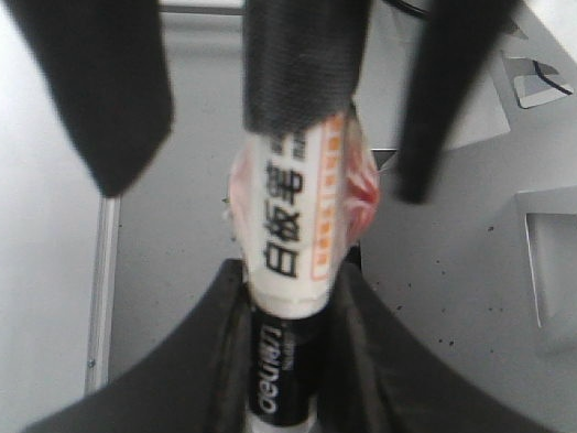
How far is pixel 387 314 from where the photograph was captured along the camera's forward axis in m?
0.098

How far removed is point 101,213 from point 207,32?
3.528ft

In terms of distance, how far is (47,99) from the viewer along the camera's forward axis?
35.2 cm

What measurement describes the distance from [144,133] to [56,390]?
31.1 centimetres

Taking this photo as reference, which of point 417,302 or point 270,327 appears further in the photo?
point 417,302

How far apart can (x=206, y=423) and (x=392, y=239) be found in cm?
82.0

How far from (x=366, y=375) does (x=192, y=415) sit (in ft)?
0.089

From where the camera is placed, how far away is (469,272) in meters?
0.635

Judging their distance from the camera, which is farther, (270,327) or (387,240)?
(387,240)

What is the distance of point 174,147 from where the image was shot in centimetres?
128.6

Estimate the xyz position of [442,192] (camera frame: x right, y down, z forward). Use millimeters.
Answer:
(204, -32, 716)

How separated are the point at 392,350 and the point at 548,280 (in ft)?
1.581

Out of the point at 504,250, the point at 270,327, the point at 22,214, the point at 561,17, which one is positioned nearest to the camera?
the point at 270,327

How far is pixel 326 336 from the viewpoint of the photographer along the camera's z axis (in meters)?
0.110

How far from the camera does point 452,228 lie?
2.234 ft

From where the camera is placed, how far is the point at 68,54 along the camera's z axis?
0.241 feet

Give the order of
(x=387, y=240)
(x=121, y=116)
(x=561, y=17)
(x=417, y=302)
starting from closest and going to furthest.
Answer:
(x=121, y=116)
(x=561, y=17)
(x=417, y=302)
(x=387, y=240)

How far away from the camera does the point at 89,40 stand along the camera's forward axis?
7.2 centimetres

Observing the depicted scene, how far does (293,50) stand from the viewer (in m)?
0.077

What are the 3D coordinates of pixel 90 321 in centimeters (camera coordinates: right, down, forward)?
(-13.3, 7.0, 37.3)

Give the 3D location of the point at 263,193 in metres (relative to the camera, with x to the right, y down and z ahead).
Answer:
(-0.004, -0.004, 0.093)

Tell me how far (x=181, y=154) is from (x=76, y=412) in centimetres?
125.0

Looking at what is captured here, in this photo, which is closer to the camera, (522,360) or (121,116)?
(121,116)
